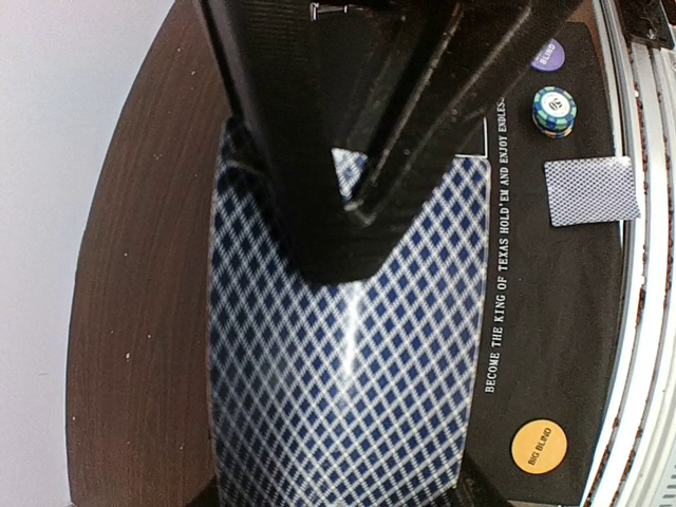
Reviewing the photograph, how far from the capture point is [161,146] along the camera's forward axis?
1.429 ft

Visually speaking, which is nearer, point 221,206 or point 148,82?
point 221,206

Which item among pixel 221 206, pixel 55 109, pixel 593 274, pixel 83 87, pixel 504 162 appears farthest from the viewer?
pixel 83 87

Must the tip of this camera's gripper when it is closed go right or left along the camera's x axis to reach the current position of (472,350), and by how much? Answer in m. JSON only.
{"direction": "right", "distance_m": 0.024}

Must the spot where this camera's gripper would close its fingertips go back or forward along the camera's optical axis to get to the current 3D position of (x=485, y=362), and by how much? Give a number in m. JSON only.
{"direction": "forward", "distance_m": 0.184}

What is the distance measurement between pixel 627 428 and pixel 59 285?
762mm

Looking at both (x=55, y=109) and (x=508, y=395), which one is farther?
(x=55, y=109)

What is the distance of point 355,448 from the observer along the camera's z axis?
0.209 feet

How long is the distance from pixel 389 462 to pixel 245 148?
67 millimetres

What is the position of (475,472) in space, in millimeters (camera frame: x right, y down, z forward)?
(28, 46, 66)

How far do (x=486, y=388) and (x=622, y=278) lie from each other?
159 millimetres

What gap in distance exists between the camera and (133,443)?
0.384 m

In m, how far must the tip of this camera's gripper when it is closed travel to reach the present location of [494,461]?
0.241

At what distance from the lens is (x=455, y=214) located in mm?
67

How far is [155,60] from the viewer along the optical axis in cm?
48.5

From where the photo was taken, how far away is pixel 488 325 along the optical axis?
0.282 m

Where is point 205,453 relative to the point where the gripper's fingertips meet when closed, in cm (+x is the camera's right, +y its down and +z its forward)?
(-16.6, 16.7, 25.5)

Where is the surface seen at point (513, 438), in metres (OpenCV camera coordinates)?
(0.143, 0.150, 0.258)

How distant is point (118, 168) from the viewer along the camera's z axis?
46.1 cm

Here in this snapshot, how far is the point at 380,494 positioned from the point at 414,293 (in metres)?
0.043

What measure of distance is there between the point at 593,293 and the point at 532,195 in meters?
0.101

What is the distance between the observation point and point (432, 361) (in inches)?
2.58

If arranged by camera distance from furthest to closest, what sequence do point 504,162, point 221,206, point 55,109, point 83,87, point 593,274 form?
point 83,87 → point 55,109 → point 504,162 → point 593,274 → point 221,206

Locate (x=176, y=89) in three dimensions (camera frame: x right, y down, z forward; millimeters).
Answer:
(-257, -262, 448)

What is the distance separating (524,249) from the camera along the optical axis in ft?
0.922

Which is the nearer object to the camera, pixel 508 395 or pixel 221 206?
pixel 221 206

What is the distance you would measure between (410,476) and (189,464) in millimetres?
406
